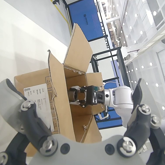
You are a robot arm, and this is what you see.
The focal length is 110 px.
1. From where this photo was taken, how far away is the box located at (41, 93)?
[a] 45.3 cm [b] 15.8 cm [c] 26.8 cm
c
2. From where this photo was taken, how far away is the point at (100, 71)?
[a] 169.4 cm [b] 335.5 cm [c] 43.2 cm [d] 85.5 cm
b
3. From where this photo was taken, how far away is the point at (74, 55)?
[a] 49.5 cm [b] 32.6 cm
b
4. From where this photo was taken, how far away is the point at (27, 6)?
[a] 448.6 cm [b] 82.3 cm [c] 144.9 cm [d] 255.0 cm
c
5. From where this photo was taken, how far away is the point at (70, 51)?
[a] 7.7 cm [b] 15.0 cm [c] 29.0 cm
c
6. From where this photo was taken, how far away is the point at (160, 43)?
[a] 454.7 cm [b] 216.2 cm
a
